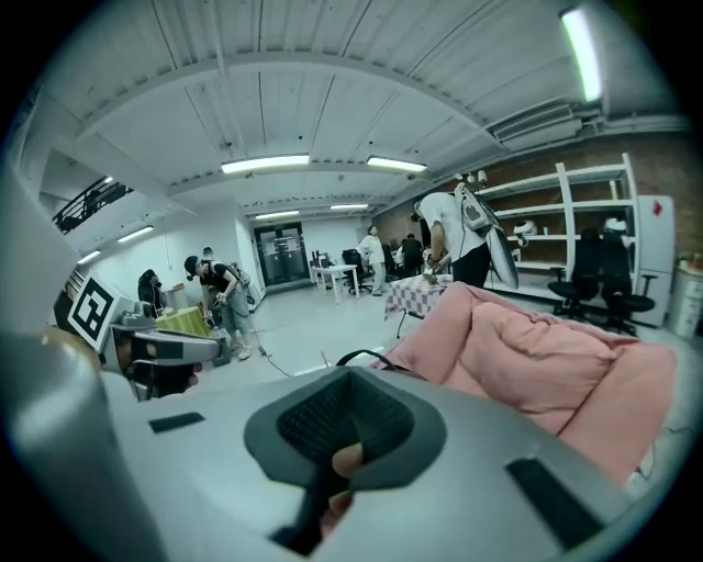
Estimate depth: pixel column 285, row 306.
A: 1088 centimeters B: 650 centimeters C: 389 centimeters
C

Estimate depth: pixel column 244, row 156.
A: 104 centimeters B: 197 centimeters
B

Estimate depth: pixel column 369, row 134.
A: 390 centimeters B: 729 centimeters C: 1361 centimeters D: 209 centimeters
D

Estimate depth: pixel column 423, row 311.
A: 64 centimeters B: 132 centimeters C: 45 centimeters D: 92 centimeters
B

